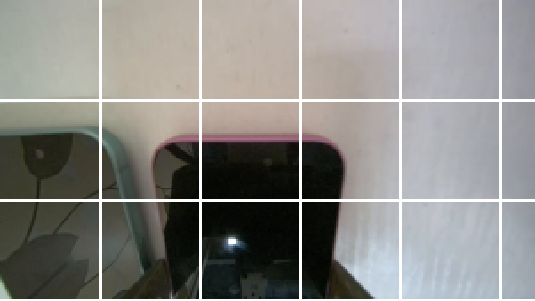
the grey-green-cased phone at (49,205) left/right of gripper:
left
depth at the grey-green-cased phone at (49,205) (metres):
0.083
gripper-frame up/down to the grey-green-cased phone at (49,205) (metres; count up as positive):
0.034
